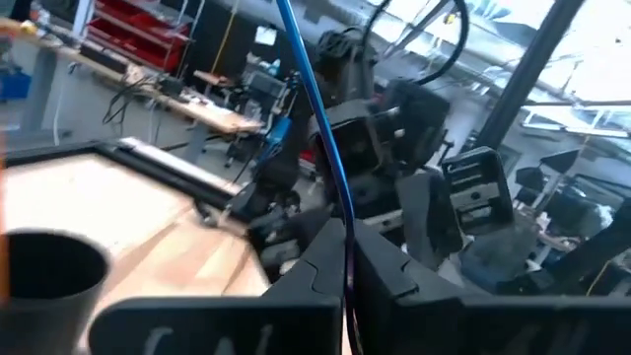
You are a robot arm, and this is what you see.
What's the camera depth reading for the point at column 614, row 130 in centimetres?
Estimated at 382 centimeters.
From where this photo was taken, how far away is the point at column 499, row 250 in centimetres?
Somewhere near 306 centimeters.
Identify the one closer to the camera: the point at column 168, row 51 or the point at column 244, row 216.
The point at column 244, row 216, I think.
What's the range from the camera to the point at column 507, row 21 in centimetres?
The camera is 324 centimeters from the point at column 507, row 21.
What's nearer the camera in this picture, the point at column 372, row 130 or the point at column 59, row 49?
The point at column 372, row 130.
